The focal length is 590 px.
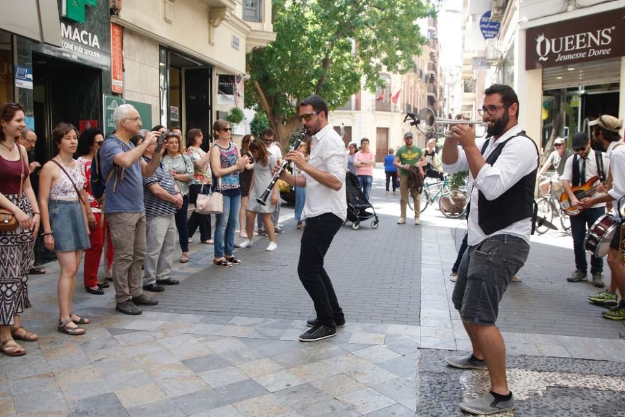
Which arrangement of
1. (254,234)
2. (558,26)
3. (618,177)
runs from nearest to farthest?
(618,177) < (254,234) < (558,26)

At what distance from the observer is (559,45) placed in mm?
15234

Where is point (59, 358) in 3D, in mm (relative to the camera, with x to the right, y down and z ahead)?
(-1949, 1154, 4574)

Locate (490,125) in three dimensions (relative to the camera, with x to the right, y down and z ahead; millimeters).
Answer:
(1134, -526, 3793)

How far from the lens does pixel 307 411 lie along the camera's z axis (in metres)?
3.67

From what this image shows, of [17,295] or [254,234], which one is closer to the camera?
[17,295]

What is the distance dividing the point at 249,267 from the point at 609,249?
4392 mm

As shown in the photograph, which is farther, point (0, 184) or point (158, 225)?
point (158, 225)

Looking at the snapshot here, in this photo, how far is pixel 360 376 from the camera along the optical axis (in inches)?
166

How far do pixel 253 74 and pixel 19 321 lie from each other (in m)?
19.5

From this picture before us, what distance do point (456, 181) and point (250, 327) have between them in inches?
382

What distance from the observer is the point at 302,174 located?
5457 millimetres

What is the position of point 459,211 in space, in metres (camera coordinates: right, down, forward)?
(3.45, 0.07, 13.94)

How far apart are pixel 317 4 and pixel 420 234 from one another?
14.5 meters

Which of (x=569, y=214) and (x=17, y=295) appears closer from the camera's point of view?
(x=17, y=295)

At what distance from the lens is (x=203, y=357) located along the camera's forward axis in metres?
4.61

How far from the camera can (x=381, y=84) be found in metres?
27.8

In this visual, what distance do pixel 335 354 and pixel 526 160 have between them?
2.12m

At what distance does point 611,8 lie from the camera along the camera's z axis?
44.5ft

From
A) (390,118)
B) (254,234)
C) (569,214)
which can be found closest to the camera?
(569,214)

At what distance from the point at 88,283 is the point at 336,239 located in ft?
16.1

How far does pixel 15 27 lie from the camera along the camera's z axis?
7.26 metres

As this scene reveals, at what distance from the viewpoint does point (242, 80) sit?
17.1 meters
